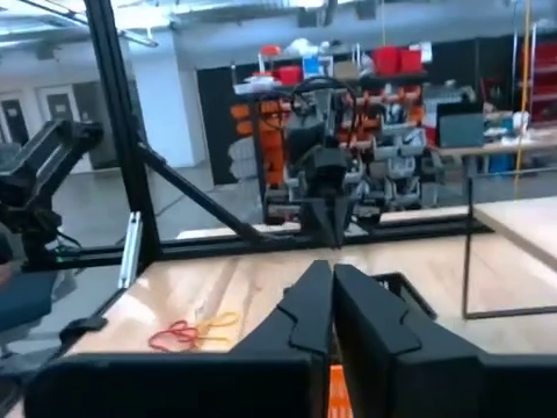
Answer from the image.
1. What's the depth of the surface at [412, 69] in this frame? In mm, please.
2075 millimetres
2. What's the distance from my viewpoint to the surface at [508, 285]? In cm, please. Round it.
52 centimetres
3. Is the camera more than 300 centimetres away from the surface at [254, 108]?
Nope
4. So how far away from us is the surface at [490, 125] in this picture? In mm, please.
2354 millimetres
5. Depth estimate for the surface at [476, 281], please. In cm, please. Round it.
54 centimetres
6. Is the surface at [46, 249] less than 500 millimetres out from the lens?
Nope
